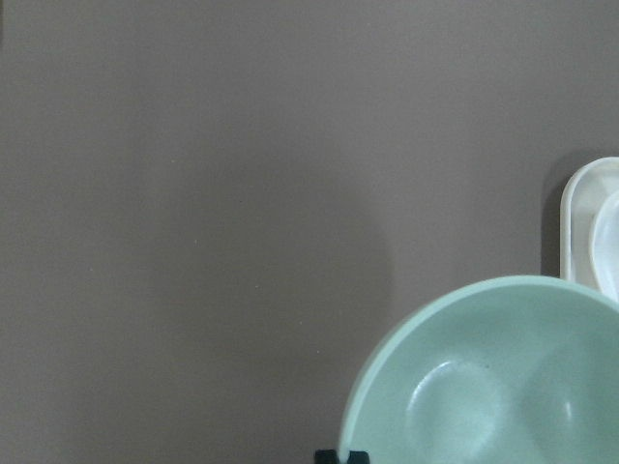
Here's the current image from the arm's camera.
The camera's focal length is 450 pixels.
Q: Estimate how far from the lens the surface at [366, 214] is. In metres, please. Leave out the unit.
A: 0.285
Q: If I'm looking through this camera, how far away is the surface at [382, 236], in metres? Leave out the unit.
A: 0.287
Q: I want to know how far the surface at [473, 258] is from the camera. In metres, please. Leave out the unit.
A: 0.295
Q: Check whether the surface at [404, 377] lies at a greater depth than the surface at [582, 160].
A: no
Q: Does the surface at [597, 120] sit beyond the 0.2 meters mark from the camera?
A: yes
Q: Camera distance of the surface at [603, 94], in metres? Leave out the unit.
A: 0.308
